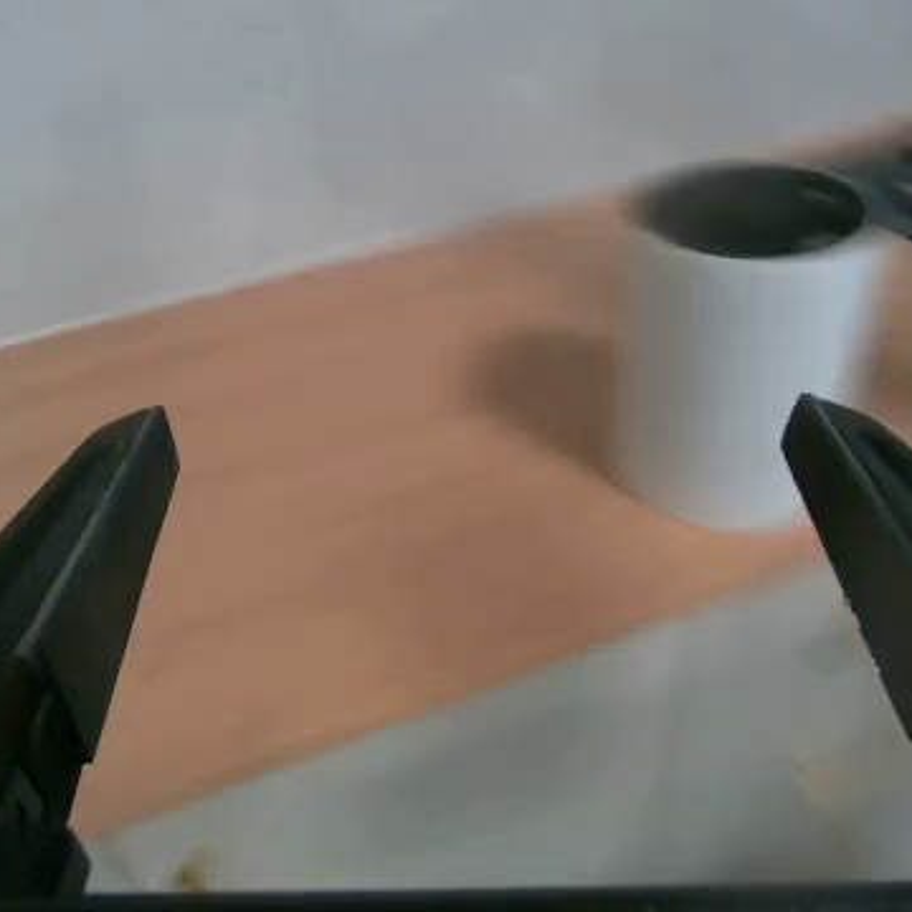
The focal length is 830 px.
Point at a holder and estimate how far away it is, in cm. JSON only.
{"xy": [746, 343], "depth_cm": 47.4}
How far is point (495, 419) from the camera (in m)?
0.67
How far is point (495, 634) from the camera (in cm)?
50.6
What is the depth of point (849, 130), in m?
1.10
